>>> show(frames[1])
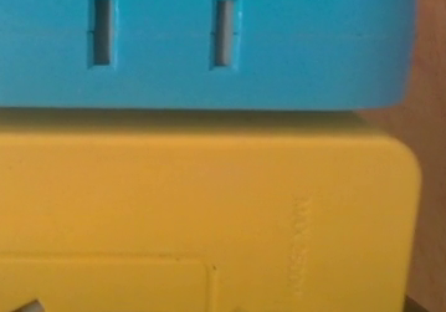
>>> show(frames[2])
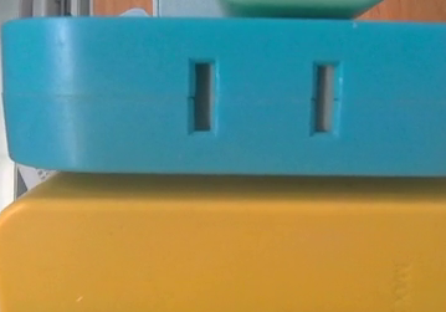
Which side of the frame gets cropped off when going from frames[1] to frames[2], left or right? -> right
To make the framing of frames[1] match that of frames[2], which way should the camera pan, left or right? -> left
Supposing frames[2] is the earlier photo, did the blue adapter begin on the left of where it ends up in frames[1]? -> no
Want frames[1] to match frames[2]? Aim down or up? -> up
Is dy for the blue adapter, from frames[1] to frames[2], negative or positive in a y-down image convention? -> positive
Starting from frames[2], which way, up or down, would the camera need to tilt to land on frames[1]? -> down
